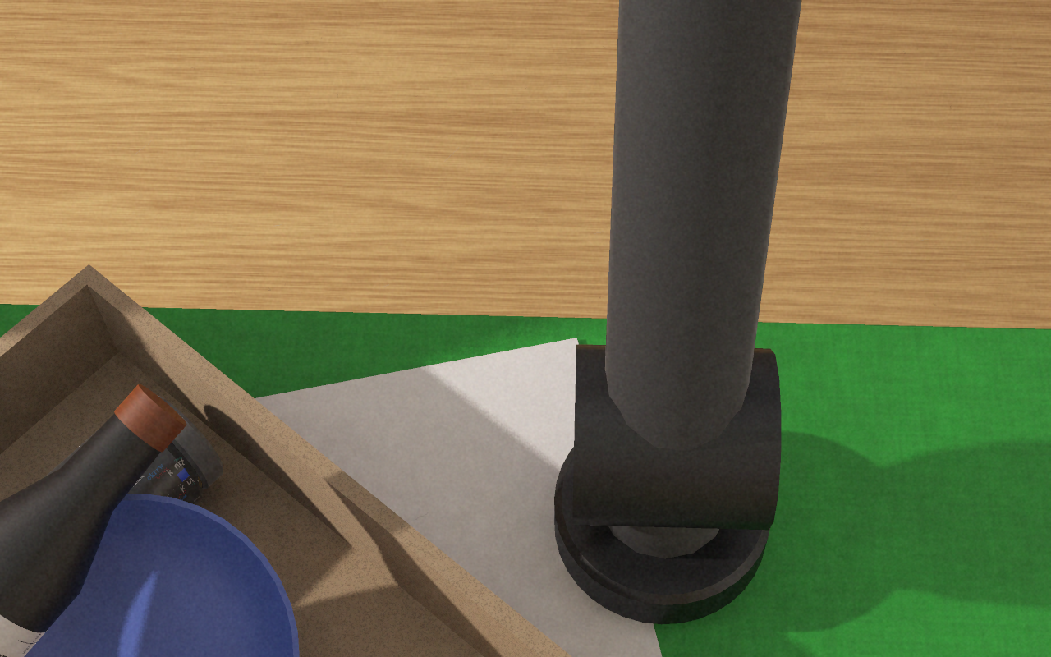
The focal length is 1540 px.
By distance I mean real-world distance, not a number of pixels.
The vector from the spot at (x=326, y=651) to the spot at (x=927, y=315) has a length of 1007 mm.
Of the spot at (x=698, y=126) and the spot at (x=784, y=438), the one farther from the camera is the spot at (x=784, y=438).
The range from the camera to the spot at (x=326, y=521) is 840 mm.
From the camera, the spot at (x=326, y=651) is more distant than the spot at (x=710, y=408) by 113 mm.
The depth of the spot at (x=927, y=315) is 1641 mm.
